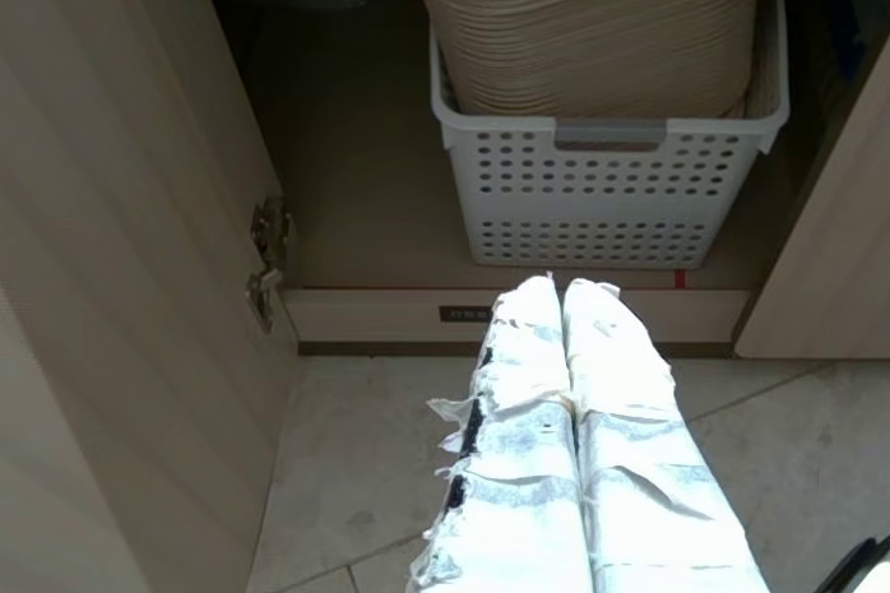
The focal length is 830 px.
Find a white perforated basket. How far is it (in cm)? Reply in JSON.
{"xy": [611, 191], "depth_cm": 65.1}
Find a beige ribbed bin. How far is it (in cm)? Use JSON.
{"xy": [592, 5], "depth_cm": 53.1}
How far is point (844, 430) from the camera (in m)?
0.760
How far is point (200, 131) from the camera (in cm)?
50.9
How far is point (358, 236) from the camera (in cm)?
78.4
